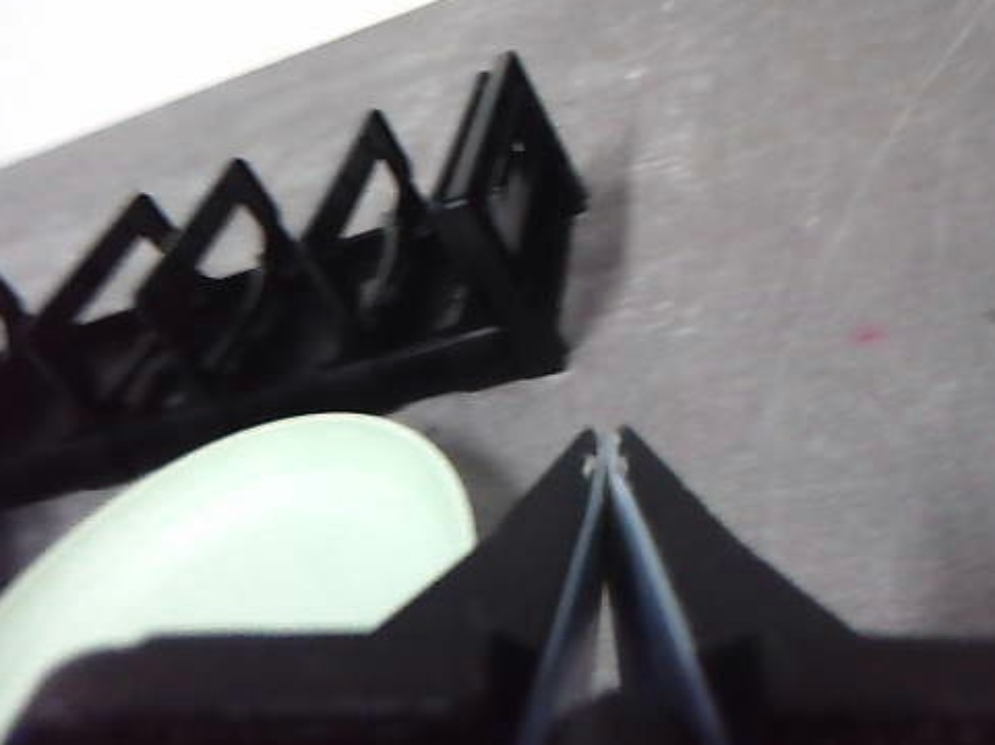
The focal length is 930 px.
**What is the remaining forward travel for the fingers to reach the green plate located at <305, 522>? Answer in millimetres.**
162 mm

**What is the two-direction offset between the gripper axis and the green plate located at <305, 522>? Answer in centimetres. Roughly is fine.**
left by 10 cm, then down by 12 cm

